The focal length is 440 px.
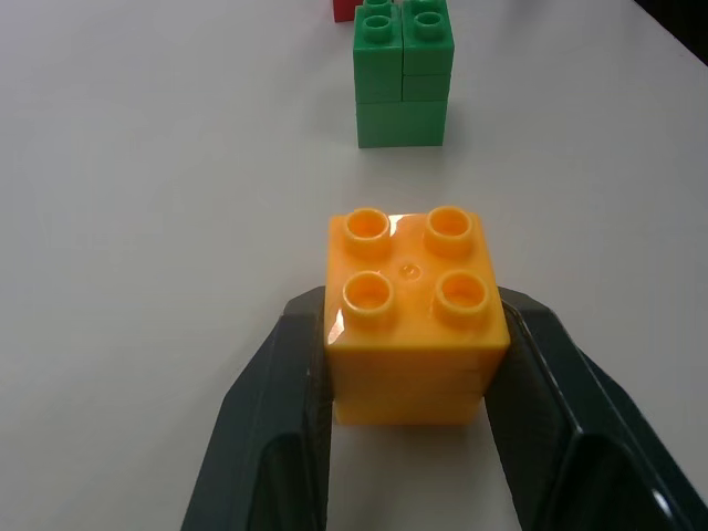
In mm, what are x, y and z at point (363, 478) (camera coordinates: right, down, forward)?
(2, 42, 86)

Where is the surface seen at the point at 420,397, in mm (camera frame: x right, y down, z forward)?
(14, 27, 90)

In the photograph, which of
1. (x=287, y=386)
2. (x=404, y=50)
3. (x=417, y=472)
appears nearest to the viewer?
(x=287, y=386)

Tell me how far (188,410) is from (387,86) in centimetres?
11.4

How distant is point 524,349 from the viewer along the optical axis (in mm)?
70

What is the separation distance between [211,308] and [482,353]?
78mm

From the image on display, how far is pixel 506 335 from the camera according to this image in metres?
0.073

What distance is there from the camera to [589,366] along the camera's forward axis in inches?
2.55

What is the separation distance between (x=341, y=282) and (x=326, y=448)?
1.16 inches

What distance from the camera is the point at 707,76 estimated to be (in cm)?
17.0

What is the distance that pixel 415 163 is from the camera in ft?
0.505

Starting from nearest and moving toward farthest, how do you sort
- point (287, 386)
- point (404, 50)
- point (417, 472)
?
1. point (287, 386)
2. point (417, 472)
3. point (404, 50)

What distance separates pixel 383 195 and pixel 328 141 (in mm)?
36

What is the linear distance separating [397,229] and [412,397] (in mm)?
35

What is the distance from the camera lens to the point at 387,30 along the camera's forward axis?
0.135 m

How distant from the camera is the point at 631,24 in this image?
0.647ft

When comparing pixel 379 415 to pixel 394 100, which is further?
pixel 394 100

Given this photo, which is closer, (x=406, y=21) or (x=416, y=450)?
(x=416, y=450)

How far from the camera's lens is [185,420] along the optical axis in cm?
10.2

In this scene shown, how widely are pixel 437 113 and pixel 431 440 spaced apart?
0.355 ft

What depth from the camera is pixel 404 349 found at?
7.3cm

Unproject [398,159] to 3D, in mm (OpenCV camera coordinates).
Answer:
(16, -38, 155)

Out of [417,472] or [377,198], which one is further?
[377,198]
